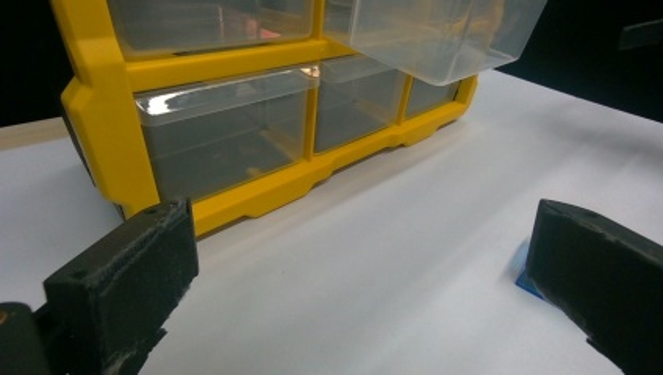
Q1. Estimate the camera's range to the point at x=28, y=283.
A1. 19.8 centimetres

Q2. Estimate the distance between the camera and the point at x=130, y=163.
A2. 16.9 centimetres

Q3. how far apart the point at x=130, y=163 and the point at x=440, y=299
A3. 19.8 centimetres

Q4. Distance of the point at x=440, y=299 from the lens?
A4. 22.0 centimetres

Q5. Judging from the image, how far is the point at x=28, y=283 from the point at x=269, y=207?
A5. 15.1 centimetres

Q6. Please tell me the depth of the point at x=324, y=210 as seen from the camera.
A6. 27.7 centimetres

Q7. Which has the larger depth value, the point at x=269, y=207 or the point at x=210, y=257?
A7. the point at x=269, y=207

